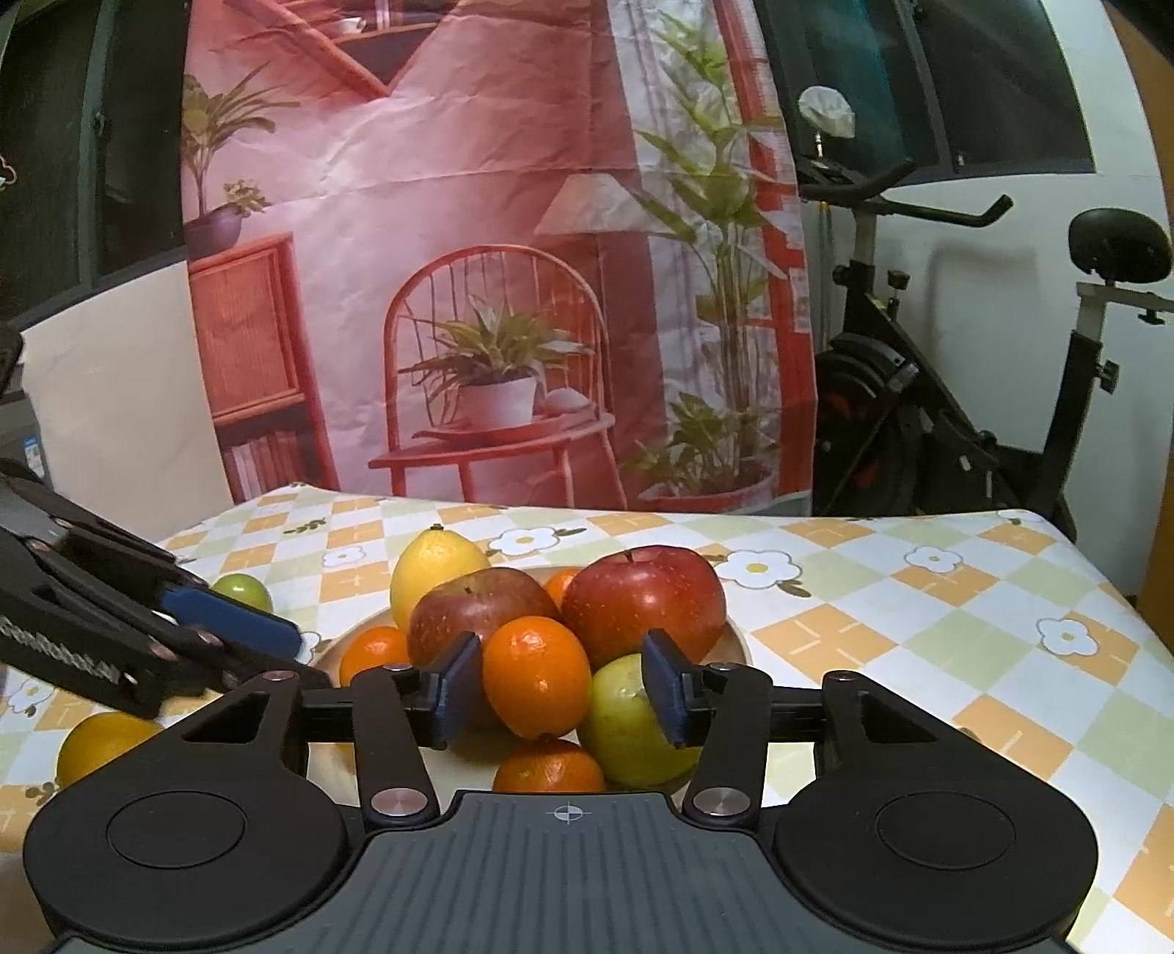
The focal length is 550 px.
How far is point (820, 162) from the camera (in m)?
1.01
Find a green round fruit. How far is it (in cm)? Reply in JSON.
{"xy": [621, 733], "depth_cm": 15.7}
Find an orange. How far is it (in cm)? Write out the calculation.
Position in the image: (536, 671)
Opposite edges: (536, 616), (536, 737)
Size in pixels = 737 - 616 = 121 px
Physical size: about 3.8 cm
Depth = focal length * physical size / size in pixels = 550 * 3.8 / 121 = 17.3 cm
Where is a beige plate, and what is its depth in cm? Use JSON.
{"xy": [470, 763], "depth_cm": 19.5}
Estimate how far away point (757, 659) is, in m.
0.24
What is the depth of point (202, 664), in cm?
12.5
